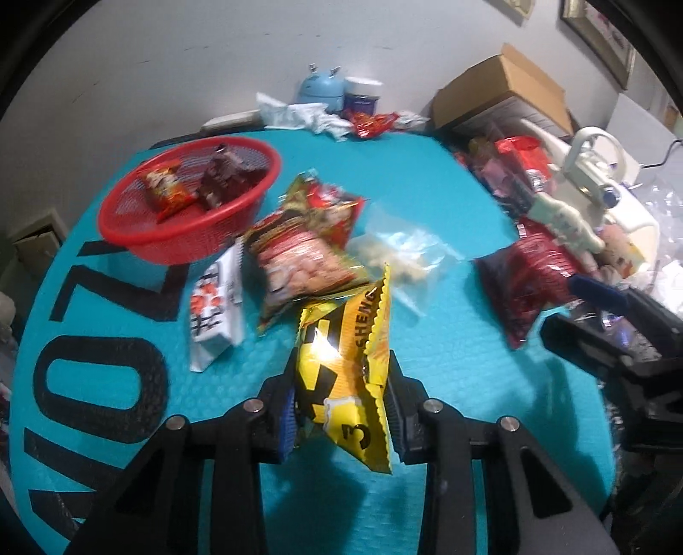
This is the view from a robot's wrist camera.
greater camera distance (the yellow crinkly snack packet at <346, 384>, the spot at <138, 220>): spot at <138, 220>
depth of the spot at <213, 439> (centimetres): 6.3
distance from camera to the spot at <340, 512> (centimetres): 10.7
3D dist the spot at <138, 220> to the yellow crinkly snack packet at <346, 384> (centimetres): 26.7
further back: the spot at <306, 203> or the spot at <461, 435>: spot at <306, 203>
farther from camera (the spot at <372, 459> vs the spot at <272, 322>): spot at <272, 322>
